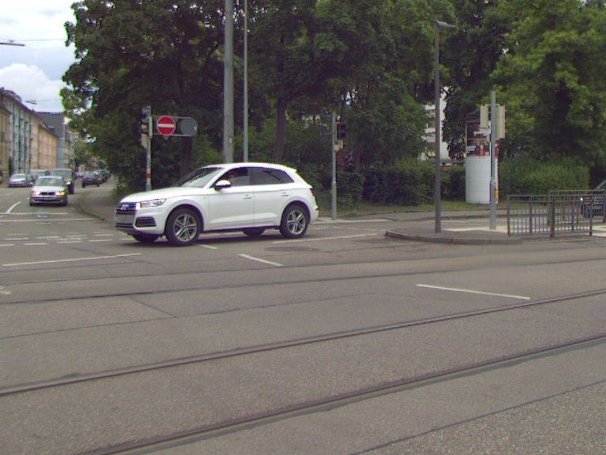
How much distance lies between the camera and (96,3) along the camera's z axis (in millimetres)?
28647

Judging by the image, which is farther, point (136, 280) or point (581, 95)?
point (581, 95)

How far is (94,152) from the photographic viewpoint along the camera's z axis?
134ft

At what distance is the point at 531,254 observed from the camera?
466 inches

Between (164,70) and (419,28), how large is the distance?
13613 mm

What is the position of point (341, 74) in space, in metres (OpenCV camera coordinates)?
(1.52, -5.84, 26.94)

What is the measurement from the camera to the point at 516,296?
818 cm

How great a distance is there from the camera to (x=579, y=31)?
31.4 m

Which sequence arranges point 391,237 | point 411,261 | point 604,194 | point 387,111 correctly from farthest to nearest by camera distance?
point 387,111
point 604,194
point 391,237
point 411,261

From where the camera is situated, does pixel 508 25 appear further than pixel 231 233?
Yes

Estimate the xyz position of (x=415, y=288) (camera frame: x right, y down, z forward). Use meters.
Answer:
(1.41, 0.71, 8.61)

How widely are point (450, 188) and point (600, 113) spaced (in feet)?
26.5

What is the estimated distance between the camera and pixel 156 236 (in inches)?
587

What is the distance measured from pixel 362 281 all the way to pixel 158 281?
262 cm

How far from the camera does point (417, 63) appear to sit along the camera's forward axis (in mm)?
25042

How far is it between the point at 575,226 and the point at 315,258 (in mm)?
8379

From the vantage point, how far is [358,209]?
24.9 meters

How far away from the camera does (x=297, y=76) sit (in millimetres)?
22724

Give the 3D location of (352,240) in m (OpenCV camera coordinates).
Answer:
(0.99, 0.22, 13.79)

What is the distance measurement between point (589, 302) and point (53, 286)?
637 cm

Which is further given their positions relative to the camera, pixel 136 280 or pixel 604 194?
pixel 604 194

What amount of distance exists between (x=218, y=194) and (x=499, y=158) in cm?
2446

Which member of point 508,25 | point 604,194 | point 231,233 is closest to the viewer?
point 231,233
